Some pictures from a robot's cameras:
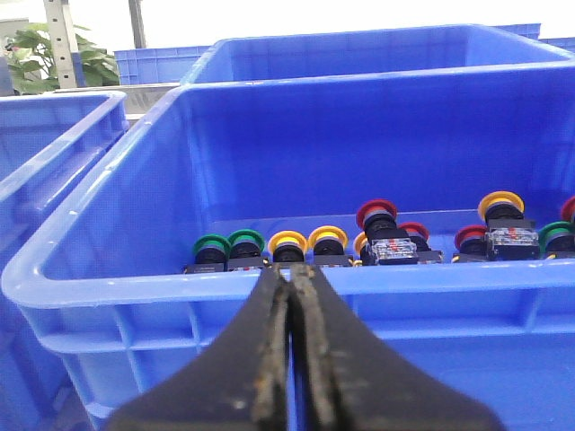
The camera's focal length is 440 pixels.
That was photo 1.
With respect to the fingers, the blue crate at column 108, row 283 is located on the left.
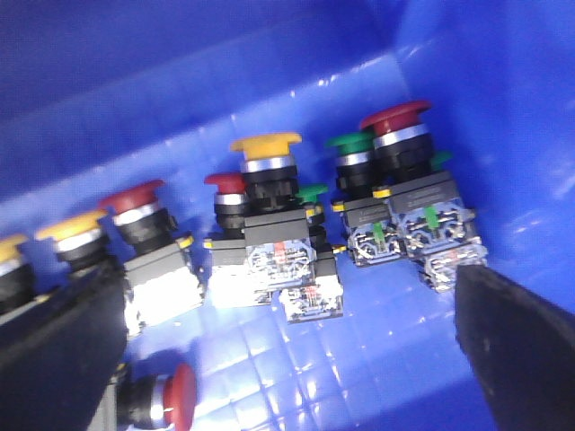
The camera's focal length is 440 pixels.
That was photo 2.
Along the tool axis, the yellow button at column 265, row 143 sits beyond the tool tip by 4.4 in.
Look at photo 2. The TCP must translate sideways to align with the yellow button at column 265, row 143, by 0.4 in to the left.
